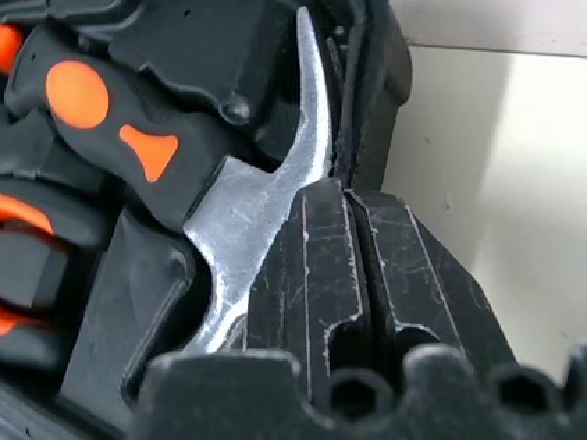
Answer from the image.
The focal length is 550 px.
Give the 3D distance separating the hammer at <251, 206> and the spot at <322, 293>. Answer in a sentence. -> My estimate is 6.0 cm.
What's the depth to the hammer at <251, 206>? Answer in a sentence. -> The depth is 12.2 cm.
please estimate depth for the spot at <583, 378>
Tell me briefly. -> 4.7 cm.
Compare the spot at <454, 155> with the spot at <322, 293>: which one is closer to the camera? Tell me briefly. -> the spot at <322, 293>
